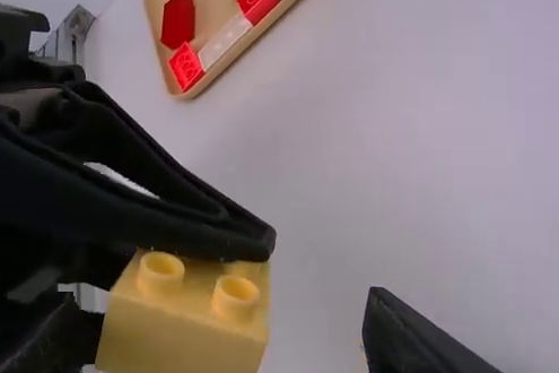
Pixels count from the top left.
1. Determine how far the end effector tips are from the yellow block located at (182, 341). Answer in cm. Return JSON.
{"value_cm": 1.3}
